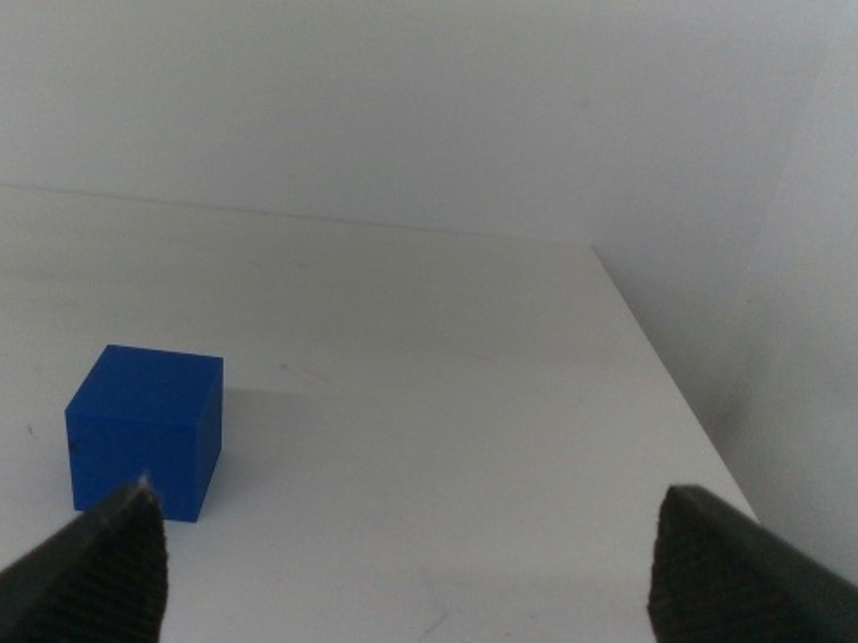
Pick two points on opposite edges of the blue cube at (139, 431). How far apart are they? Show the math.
Actual size ≈ 6.6 cm
Opposite edges: (67, 424), (220, 440)
Size in the image = √((220 - 67)² + (440 - 424)²) = 154 px
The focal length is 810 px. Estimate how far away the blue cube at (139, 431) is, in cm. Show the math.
Distance = focal length × actual size / size in the image = 810 × 6.6 / 154 = 34.7 cm
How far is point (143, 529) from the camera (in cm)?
10.6
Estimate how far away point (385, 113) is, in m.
0.62
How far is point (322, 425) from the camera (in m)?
0.41
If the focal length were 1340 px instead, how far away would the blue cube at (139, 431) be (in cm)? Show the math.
Distance = focal length × actual size / size in the image = 1340 × 6.6 / 154 = 57.4 cm
